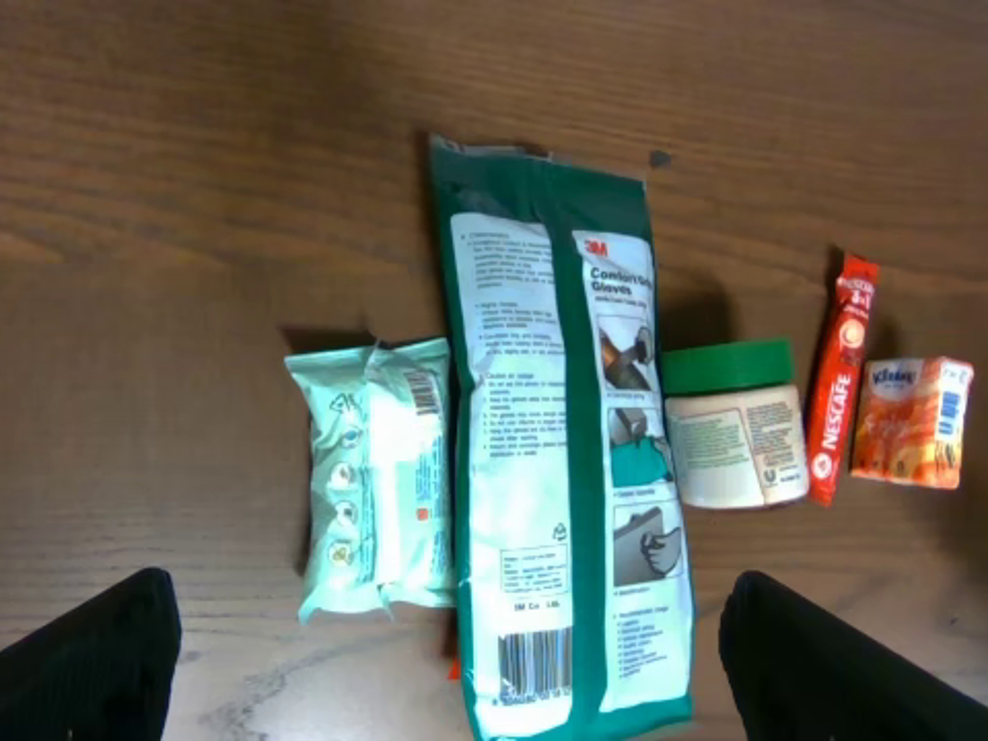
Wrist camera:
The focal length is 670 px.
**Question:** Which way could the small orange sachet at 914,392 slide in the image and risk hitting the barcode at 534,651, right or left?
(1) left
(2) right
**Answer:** 1

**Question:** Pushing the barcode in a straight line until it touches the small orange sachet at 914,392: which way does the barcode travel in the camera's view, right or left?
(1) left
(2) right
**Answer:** 2

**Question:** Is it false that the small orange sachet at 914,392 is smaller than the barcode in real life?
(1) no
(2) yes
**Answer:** 2

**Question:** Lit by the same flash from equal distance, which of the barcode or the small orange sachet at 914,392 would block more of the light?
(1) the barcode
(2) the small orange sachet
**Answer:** 2

